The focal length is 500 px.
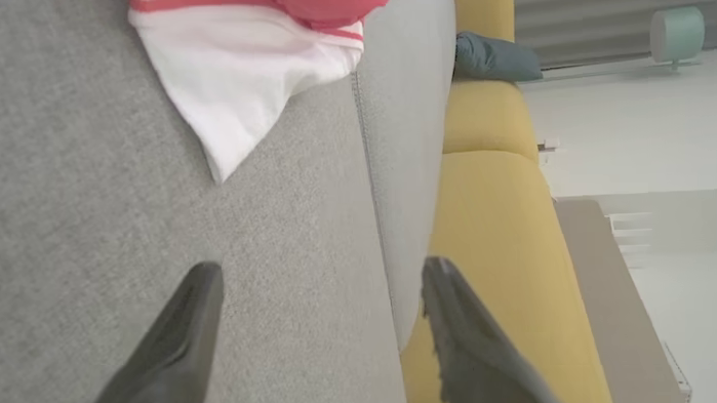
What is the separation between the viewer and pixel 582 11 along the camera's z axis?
3507mm

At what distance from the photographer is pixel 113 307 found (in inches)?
5.24

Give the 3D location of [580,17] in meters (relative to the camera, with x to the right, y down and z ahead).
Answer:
(1.478, -1.229, 3.526)

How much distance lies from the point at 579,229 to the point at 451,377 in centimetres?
185.9

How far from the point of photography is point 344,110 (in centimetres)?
36.5

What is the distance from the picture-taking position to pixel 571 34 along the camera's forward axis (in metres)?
3.583

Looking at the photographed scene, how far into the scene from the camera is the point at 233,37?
0.179 meters

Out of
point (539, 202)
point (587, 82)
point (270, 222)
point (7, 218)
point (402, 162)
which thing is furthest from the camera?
point (587, 82)

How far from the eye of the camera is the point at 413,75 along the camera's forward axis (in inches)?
34.22

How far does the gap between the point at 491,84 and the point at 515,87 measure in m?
0.138

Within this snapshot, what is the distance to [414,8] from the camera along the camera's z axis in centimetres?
105.9

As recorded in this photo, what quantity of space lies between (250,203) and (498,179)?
1.397m

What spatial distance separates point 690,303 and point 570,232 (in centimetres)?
46.7

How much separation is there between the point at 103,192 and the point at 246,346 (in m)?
0.091

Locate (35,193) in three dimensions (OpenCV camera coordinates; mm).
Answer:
(-77, -2, 113)

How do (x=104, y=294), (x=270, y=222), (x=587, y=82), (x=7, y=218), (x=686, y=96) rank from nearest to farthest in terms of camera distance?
(x=7, y=218) → (x=104, y=294) → (x=270, y=222) → (x=686, y=96) → (x=587, y=82)

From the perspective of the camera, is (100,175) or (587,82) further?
(587,82)

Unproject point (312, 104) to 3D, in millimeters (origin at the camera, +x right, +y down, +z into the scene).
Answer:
(-27, -55, 288)

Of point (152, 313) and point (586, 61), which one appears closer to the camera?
point (152, 313)

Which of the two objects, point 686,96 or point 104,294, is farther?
point 686,96

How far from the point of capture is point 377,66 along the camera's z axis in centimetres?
66.5

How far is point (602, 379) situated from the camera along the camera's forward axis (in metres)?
0.878

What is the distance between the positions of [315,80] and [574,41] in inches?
150.90
